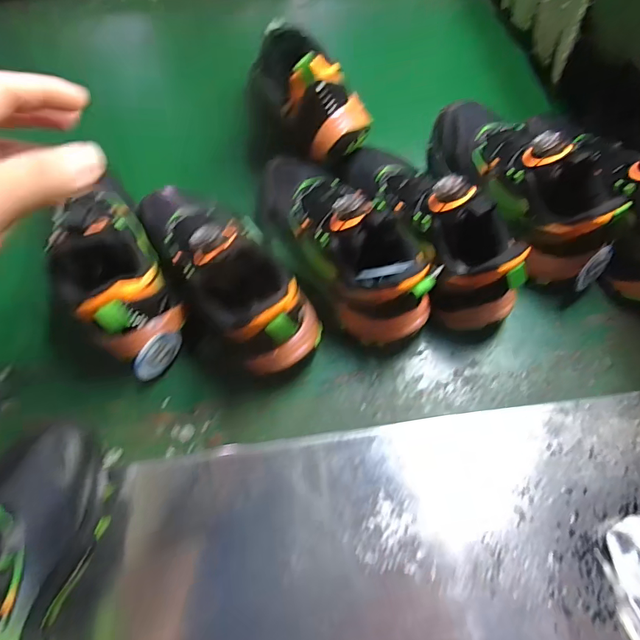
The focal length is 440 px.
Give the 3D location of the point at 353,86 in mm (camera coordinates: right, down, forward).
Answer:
(58, -392, 709)

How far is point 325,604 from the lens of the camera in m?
0.345

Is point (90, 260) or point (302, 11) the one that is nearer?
point (90, 260)

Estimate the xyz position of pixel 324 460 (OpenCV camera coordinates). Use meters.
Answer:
(0.006, 0.121, 0.386)

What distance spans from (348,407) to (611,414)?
0.798 feet

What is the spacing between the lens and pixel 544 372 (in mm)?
435

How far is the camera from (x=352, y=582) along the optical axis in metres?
0.349

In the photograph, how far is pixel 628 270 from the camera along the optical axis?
419 millimetres

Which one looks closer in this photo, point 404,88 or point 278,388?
point 278,388

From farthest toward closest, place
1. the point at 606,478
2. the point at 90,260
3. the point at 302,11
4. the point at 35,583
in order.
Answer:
the point at 302,11, the point at 90,260, the point at 606,478, the point at 35,583

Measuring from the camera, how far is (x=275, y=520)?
0.373 meters

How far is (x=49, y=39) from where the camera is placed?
85.7 cm

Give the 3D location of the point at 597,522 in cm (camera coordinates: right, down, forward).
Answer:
(22.7, 16.5, 34.7)

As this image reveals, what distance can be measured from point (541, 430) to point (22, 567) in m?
0.406

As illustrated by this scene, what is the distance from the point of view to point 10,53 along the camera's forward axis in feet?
2.844

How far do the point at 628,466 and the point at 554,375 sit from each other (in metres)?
0.102

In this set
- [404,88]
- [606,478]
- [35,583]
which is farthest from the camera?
[404,88]

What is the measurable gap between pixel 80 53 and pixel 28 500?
2.805 feet

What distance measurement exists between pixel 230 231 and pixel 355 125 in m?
0.198

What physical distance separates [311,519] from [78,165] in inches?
12.03

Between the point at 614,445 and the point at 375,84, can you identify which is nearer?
the point at 614,445

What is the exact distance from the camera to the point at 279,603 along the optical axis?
13.69 inches

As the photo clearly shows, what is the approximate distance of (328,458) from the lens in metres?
0.387
